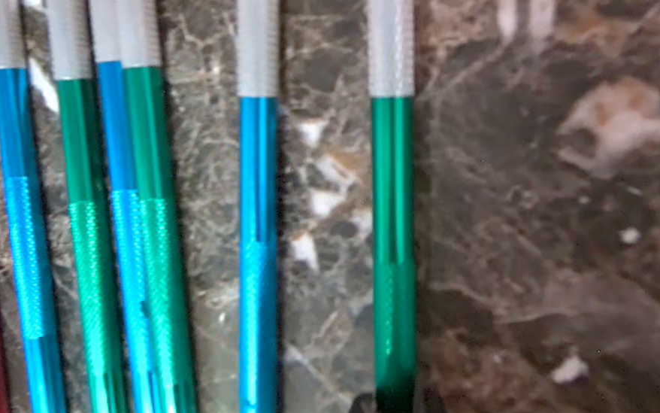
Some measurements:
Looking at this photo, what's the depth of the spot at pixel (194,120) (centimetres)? 11.8
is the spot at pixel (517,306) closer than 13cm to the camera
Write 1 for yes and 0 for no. 1
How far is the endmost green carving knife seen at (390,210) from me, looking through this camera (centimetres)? 9.2
